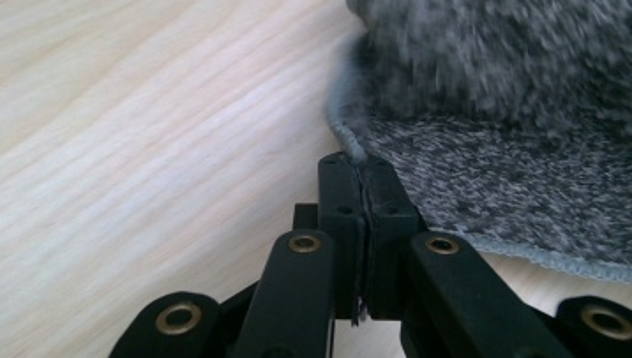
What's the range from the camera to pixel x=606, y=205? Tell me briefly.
Looks like 11.4 centimeters.
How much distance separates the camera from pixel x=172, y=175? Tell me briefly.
Depth: 12.5 centimeters.
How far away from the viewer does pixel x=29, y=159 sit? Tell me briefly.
About 12.1 centimeters from the camera.
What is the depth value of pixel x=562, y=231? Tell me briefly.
About 10.7 centimeters from the camera.
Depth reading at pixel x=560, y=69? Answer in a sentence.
Its depth is about 12.7 centimeters.
